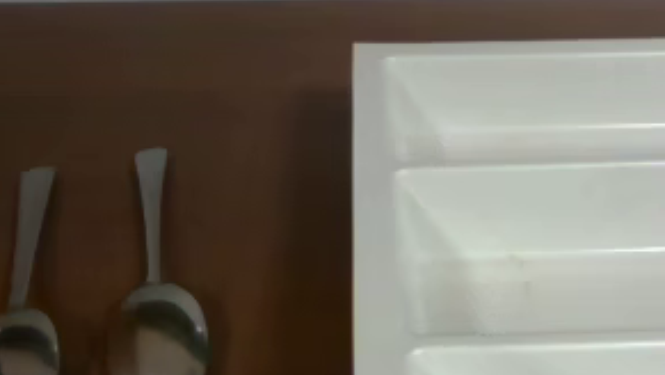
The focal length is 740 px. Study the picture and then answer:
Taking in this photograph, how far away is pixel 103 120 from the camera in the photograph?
0.482 m

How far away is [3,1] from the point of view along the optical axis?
64.0 cm

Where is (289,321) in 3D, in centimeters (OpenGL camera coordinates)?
(-1.9, -5.8, -33.7)

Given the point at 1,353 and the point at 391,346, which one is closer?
the point at 391,346

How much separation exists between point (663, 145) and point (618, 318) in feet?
0.481

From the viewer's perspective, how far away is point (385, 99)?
381mm

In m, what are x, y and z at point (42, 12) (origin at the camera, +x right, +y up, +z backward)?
(-0.244, 0.148, -0.622)

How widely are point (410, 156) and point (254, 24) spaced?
0.222 meters

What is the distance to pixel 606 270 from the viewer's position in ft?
1.157

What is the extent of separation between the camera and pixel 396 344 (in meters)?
0.258

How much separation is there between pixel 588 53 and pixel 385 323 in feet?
0.762

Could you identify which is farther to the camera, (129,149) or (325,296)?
(129,149)

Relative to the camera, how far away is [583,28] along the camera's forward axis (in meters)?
0.555

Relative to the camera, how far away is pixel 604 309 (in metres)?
0.336

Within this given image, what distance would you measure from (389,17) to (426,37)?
0.045m

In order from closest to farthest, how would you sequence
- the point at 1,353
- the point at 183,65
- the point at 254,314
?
the point at 1,353
the point at 254,314
the point at 183,65

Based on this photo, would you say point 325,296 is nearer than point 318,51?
Yes

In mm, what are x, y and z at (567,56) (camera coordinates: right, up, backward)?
(135, 75, -414)

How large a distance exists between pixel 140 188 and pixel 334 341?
15.5 cm

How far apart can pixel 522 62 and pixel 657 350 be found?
0.678ft

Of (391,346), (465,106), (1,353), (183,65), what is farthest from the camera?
(183,65)

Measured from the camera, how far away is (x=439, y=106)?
1.420 feet

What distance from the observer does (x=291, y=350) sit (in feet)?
1.060
